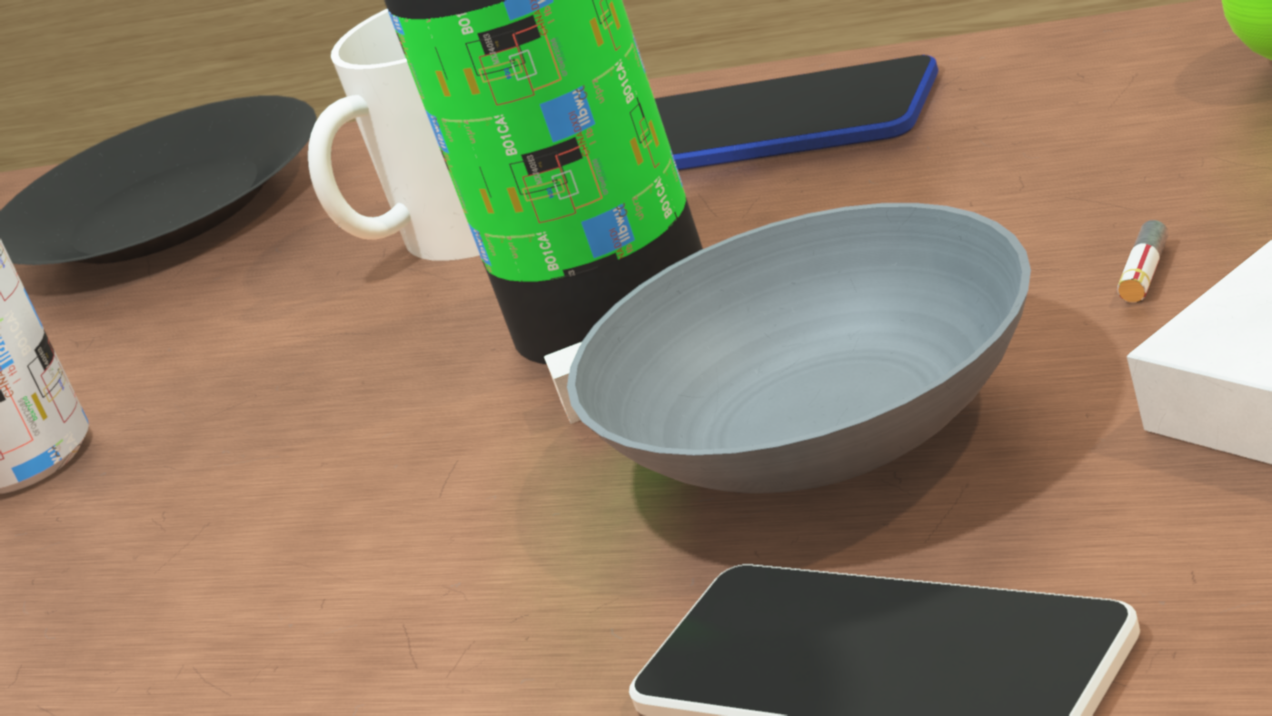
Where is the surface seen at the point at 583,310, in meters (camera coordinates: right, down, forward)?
(-0.021, -0.019, 0.920)

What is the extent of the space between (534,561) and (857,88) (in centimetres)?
35.6

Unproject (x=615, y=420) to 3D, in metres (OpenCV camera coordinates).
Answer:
(-0.007, 0.022, 0.825)

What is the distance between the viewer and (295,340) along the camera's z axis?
1041 mm

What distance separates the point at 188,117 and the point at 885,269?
56.7 cm

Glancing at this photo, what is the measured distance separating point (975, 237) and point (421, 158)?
0.993 ft

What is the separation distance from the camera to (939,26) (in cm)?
350.0

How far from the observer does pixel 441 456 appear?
35.49 inches

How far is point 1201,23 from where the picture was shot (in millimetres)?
1040

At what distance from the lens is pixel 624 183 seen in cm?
90.4

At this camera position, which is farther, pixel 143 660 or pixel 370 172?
pixel 370 172

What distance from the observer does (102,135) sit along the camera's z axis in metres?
4.297

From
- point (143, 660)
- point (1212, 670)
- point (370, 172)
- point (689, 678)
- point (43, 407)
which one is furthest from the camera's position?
point (370, 172)

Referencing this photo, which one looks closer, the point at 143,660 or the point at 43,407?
the point at 143,660

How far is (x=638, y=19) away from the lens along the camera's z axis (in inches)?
155.44

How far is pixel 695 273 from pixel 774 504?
0.397 ft

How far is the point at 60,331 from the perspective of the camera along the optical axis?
113.7 centimetres

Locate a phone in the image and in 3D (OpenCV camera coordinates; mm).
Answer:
[797, 112], at (75, -114, 1071)
